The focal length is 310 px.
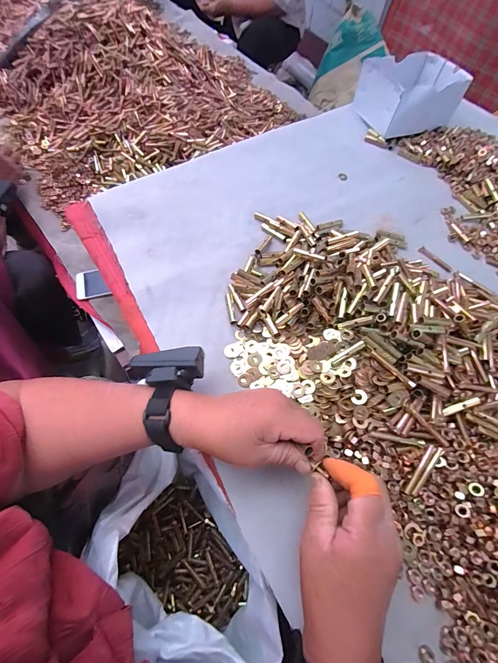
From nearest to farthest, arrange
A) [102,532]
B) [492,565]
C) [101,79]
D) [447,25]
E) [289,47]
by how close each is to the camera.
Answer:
[492,565]
[102,532]
[101,79]
[447,25]
[289,47]

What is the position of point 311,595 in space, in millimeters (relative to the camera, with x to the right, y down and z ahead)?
(44, 187, 220)

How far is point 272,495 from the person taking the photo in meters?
0.329

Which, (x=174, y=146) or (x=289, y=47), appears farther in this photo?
(x=289, y=47)

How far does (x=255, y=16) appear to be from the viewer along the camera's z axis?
131.8 centimetres

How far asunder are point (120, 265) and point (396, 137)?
0.565 m

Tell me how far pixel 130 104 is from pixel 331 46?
1.118 meters

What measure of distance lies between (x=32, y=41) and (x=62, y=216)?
58.0cm

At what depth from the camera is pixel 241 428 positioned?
266 mm

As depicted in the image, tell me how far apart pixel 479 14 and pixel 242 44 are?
0.899 m

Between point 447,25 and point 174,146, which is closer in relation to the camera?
point 174,146

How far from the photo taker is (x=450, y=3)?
49.87 inches

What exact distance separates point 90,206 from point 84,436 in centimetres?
35.6

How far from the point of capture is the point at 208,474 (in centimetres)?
40.9

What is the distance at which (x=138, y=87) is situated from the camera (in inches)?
33.22

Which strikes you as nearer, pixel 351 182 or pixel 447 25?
pixel 351 182

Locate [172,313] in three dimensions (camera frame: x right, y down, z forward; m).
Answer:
(-0.100, -0.023, 0.405)

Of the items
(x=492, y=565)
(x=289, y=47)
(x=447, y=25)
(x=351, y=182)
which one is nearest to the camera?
(x=492, y=565)

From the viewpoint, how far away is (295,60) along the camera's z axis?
1.834 meters

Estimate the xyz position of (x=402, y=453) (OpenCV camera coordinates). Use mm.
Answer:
(165, 132, 334)

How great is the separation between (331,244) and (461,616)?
0.425 metres

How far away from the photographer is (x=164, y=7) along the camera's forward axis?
1.318m

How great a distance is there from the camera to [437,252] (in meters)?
0.496
